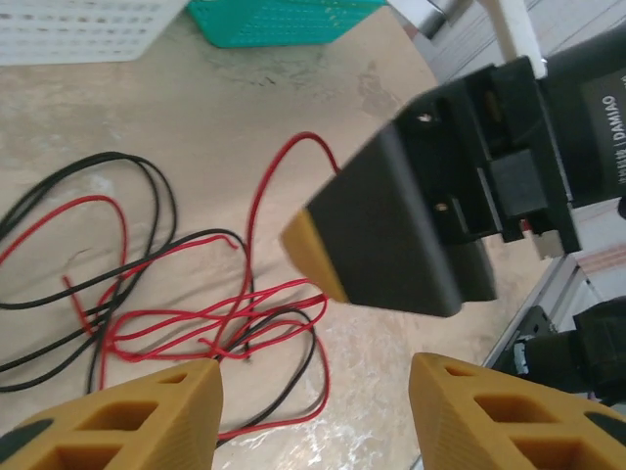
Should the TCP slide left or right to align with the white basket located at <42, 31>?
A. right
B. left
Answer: B.
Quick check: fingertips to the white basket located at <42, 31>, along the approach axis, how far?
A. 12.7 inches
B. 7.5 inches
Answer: B.
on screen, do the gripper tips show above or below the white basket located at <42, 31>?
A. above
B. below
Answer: B.
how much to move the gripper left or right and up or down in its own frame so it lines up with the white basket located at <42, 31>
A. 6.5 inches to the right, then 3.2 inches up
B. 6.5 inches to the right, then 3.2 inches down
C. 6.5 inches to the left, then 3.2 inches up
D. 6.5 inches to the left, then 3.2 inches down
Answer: C.
